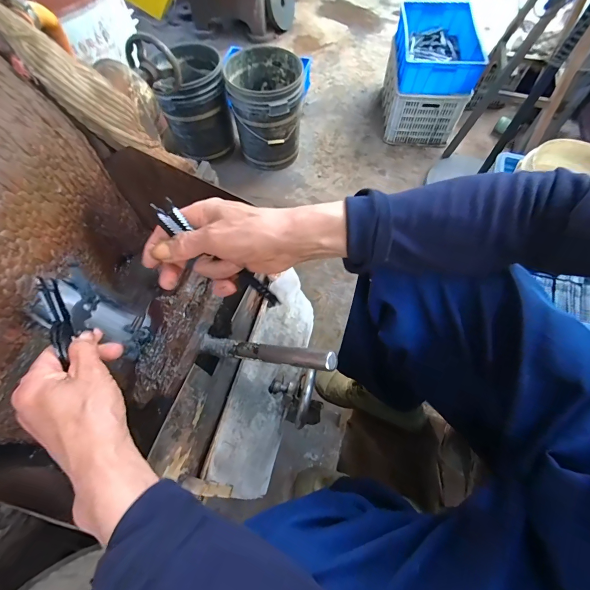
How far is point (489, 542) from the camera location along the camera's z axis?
283mm

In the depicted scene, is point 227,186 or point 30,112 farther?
point 227,186

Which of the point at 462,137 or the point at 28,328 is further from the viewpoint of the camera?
the point at 462,137

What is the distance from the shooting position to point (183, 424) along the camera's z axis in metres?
0.347

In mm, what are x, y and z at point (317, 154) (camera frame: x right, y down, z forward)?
(132, -812, 1798)

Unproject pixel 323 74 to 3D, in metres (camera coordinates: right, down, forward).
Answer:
(0.203, -1.550, 2.191)

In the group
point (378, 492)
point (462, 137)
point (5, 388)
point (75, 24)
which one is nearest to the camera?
point (5, 388)

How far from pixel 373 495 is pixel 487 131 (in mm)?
2176

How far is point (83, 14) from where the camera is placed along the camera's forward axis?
4.159 feet

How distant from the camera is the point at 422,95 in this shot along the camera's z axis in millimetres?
1543

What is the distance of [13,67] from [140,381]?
40.4 cm

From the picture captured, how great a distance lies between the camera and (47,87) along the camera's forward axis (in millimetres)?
392

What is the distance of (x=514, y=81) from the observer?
1.694 m

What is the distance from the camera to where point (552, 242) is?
250 mm

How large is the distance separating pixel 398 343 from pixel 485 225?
158 millimetres

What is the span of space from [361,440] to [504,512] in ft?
1.342

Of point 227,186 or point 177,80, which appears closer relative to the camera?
point 177,80

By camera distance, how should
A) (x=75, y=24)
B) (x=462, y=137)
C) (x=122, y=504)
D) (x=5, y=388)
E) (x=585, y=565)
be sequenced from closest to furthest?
(x=122, y=504), (x=585, y=565), (x=5, y=388), (x=75, y=24), (x=462, y=137)

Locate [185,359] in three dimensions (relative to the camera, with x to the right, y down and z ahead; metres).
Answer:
(-0.128, 0.076, 0.364)

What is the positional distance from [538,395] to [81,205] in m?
0.650

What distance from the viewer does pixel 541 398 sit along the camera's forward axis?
1.059 ft

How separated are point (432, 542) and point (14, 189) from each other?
0.572m

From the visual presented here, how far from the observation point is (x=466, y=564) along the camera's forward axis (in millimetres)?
269
